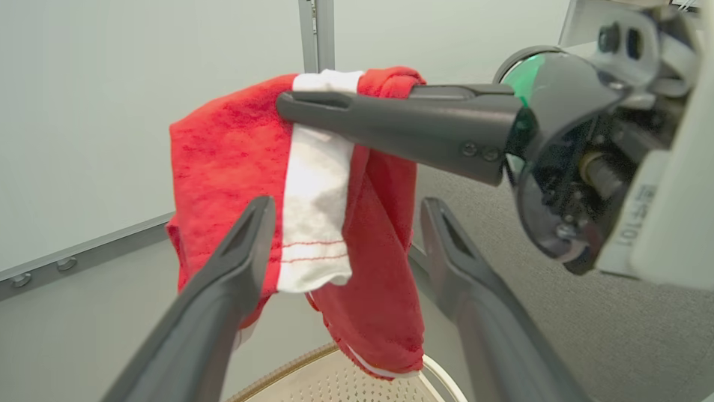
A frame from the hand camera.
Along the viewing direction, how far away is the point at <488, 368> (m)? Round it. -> The camera is 0.07 m from the point at <488, 368>.
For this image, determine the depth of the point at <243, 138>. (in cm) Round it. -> Depth: 13 cm.
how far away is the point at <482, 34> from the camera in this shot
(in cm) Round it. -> Somewhere near 106 cm.
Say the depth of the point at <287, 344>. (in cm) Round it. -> About 62 cm from the camera.
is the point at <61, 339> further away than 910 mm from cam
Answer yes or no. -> No.
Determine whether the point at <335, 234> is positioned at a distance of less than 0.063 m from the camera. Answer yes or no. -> No.
